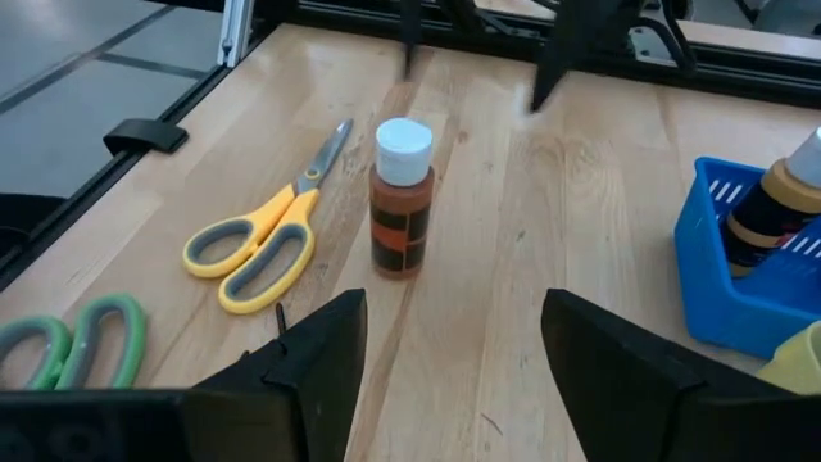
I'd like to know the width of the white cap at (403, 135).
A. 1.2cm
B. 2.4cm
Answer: B
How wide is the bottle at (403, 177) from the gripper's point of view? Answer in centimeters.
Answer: 3.2cm
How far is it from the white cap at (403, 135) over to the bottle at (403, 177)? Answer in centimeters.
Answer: 2.0cm
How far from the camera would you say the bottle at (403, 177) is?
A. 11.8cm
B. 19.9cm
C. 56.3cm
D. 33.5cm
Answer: B
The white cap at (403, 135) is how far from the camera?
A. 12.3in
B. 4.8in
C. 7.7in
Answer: C
